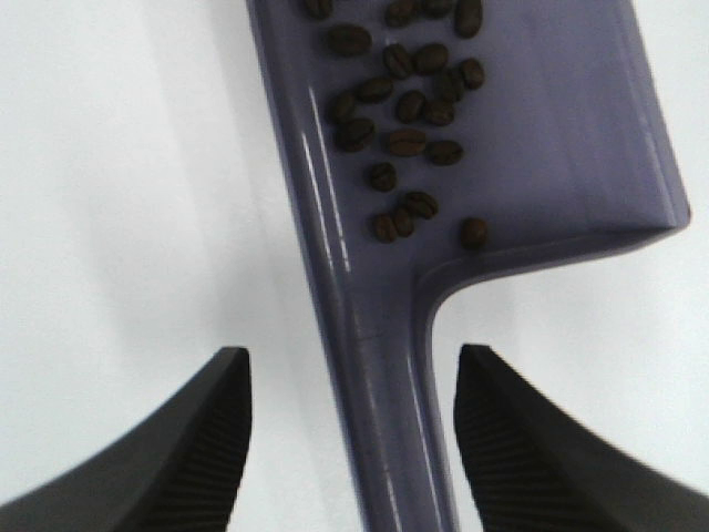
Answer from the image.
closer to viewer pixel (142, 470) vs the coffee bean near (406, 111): pixel (142, 470)
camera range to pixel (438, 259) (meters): 0.172
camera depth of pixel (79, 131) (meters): 0.162
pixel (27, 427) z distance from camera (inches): 6.9
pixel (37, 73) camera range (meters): 0.158
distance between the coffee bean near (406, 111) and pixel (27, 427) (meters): 0.155
